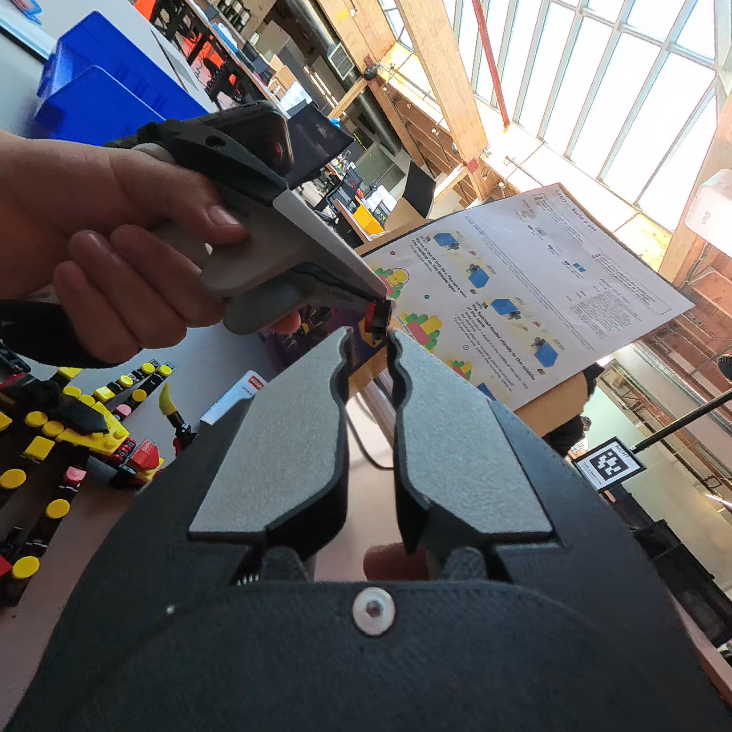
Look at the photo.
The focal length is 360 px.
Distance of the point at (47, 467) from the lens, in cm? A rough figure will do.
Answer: About 18 cm
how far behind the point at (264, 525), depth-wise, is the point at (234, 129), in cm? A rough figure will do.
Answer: About 16 cm
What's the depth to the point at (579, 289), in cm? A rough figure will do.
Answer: About 48 cm
